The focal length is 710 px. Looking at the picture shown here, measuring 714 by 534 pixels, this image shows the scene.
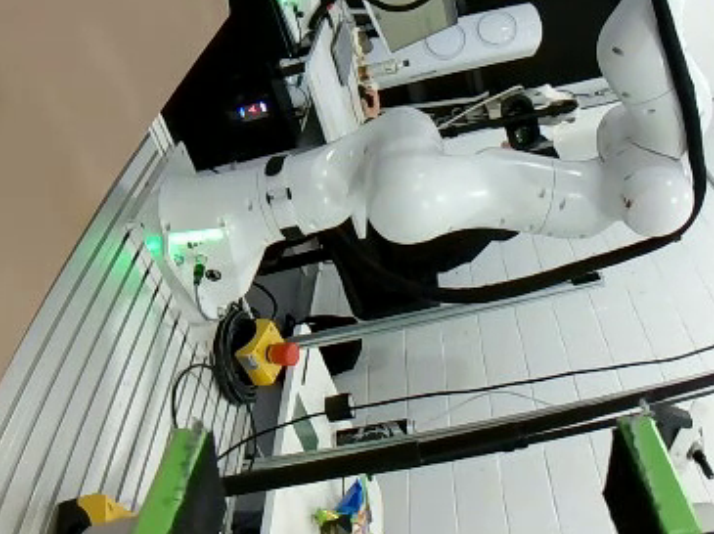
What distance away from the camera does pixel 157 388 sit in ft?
2.791

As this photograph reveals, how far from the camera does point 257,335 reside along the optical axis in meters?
1.080

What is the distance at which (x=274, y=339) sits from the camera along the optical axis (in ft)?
3.561

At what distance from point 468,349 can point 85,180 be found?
115.25 inches

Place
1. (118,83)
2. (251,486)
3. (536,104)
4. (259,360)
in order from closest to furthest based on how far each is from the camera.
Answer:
(118,83) < (251,486) < (259,360) < (536,104)

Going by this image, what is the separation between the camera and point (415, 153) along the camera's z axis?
840 mm

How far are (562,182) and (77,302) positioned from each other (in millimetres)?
597

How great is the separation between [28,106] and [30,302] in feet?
0.467

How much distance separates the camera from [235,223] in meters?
0.931

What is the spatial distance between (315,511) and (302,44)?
1332 mm

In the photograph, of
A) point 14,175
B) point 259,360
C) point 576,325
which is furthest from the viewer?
point 576,325

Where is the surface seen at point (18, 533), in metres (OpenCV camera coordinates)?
(-0.298, 0.232, 0.541)

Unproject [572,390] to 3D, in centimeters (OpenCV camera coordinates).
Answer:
(92.3, 54.0, 293.3)

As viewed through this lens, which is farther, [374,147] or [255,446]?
[255,446]

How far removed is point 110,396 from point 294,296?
2.566 meters

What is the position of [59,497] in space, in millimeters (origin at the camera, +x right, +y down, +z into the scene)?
(-286, 220, 613)

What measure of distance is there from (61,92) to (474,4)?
449.1 cm

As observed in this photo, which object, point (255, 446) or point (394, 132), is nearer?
point (394, 132)

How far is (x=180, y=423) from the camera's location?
89.3 centimetres

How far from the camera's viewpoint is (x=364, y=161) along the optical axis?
2.950ft

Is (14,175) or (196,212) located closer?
(14,175)

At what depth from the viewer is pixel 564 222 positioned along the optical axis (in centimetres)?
88.0

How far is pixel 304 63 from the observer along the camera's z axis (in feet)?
6.607
